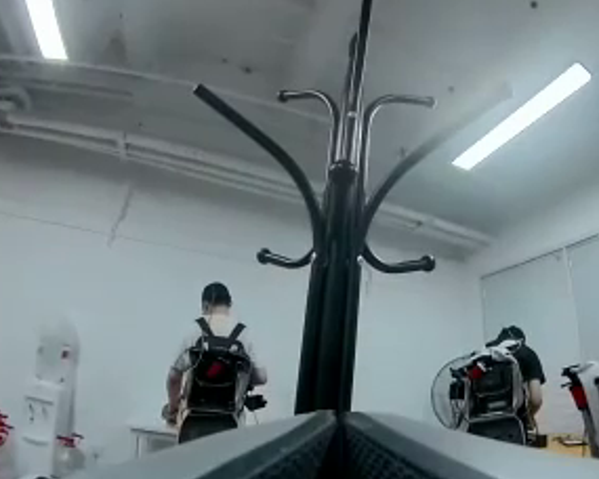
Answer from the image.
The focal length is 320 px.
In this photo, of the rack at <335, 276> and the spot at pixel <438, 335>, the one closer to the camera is the rack at <335, 276>.
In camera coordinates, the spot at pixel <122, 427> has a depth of 217 centimetres.
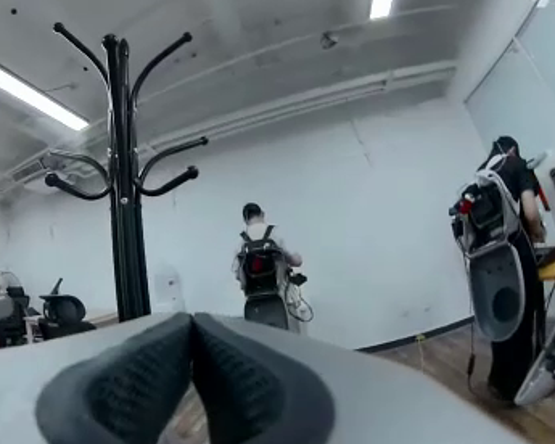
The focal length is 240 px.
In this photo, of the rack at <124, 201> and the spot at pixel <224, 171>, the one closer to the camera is the rack at <124, 201>.
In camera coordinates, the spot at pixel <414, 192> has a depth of 286 centimetres.
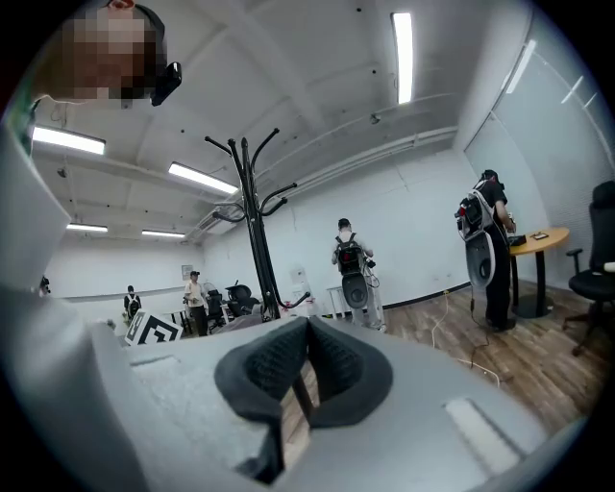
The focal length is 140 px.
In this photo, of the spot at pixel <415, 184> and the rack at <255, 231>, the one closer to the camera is the rack at <255, 231>.
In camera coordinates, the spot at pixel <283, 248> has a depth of 351 centimetres.
